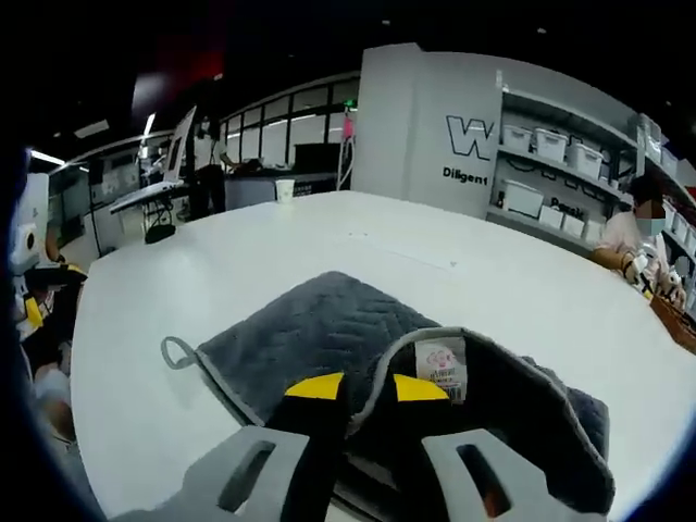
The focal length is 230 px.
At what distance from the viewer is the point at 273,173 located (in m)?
2.296

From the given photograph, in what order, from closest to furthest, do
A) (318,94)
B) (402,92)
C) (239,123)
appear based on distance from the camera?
(402,92)
(318,94)
(239,123)

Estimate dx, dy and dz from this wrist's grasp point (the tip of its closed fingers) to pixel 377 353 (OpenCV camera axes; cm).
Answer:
(0.3, 1.0, 4.5)

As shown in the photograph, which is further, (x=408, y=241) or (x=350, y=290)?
(x=408, y=241)

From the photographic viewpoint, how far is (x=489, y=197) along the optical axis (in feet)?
5.451

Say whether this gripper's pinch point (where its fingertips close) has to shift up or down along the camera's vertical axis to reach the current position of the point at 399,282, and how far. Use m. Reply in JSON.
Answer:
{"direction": "up", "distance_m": 0.038}

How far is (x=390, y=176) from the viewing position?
2588 mm

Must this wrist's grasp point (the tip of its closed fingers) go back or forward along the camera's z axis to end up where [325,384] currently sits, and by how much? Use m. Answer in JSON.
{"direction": "back", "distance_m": 0.030}

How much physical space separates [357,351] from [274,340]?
69 millimetres

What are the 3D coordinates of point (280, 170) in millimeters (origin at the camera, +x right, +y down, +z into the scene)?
(-996, -1253, 2546)

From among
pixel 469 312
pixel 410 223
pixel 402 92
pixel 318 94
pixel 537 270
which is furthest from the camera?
pixel 318 94

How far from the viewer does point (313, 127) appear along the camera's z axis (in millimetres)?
3551

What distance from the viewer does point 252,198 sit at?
7.533 feet

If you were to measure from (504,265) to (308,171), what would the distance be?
2628 millimetres

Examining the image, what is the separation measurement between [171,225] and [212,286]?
1.273ft

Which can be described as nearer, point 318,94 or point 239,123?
point 318,94

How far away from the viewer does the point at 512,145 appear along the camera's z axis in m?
1.481

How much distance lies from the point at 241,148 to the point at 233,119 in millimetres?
1132

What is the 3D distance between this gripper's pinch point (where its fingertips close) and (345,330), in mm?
67

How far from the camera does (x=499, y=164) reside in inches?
76.95

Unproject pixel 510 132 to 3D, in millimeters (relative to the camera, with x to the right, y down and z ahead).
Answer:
(1334, -1231, 1436)

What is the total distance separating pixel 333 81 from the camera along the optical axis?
2.880 meters

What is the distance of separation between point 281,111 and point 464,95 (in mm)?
3725

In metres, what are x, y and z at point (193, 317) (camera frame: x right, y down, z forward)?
(-0.204, 0.056, 0.222)

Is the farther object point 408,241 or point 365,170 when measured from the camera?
point 365,170

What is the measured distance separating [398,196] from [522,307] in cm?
253.0

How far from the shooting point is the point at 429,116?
2138 millimetres
